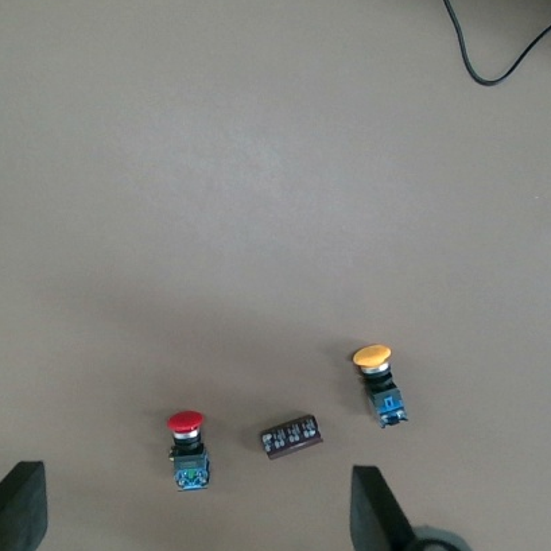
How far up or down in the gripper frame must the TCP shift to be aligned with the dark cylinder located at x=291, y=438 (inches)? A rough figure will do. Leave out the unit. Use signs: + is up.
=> -6
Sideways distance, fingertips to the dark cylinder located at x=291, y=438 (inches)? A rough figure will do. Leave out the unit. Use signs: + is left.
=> -3
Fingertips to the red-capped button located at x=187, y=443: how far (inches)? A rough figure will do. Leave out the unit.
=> 16
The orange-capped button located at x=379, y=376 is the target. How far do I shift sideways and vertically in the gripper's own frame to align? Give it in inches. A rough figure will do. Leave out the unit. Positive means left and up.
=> -6, -3
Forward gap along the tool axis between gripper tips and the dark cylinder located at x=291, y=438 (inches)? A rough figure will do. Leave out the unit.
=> 15
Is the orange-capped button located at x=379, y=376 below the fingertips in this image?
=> no
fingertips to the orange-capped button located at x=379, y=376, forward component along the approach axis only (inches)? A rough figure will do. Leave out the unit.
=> 14
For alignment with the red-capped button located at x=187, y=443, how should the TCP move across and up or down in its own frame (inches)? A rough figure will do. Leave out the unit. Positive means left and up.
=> 2, -6
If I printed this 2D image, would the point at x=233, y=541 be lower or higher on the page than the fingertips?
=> lower
